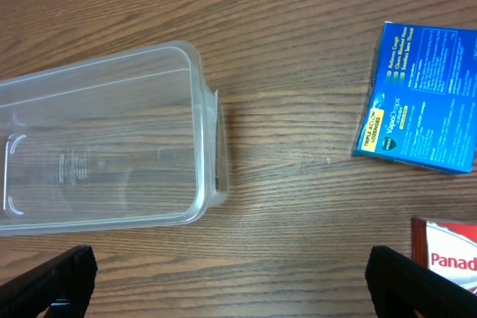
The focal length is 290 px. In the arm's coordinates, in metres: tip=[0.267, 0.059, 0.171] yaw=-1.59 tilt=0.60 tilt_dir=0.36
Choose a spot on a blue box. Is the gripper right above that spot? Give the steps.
Blue box: pixel (435, 62)
Spot straight below the gripper: (275, 218)
Gap right in the picture ≈ 0.131 m
Gap up in the picture ≈ 0.128 m
Picture right, in the arm's axes = (cos(yaw), sin(yaw)) = (cos(-1.59), sin(-1.59)) = (-0.019, -1.000)
Picture up, in the arm's axes = (-sin(yaw), cos(yaw)) = (1.000, -0.019)
Move = gap right * picture right + gap up * picture up = 0.131 * (-0.019, -1.000) + 0.128 * (1.000, -0.019) = (0.126, -0.133) m
Goal = tip + move = (0.267, 0.059) + (0.126, -0.133) = (0.393, -0.074) m
Length of the move = sqrt(0.126^2 + (-0.133)^2) = 0.183 m
Lined up (within 0.02 m)? 0.183 >= 0.02, so no
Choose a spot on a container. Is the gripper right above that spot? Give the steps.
Container: pixel (87, 141)
Spot straight below the gripper: (275, 218)
Gap right in the picture ≈ -0.222 m
Gap up in the picture ≈ 0.084 m
Picture right, in the arm's axes = (cos(yaw), sin(yaw)) = (cos(-1.59), sin(-1.59)) = (-0.019, -1.000)
Picture up, in the arm's axes = (-sin(yaw), cos(yaw)) = (1.000, -0.019)
Move = gap right * picture right + gap up * picture up = -0.222 * (-0.019, -1.000) + 0.084 * (1.000, -0.019) = (0.088, 0.220) m
Goal = tip + move = (0.267, 0.059) + (0.088, 0.220) = (0.355, 0.279) m
Length of the move = sqrt(0.088^2 + 0.220^2) = 0.237 m
Lined up (within 0.02 m)? 0.237 >= 0.02, so no
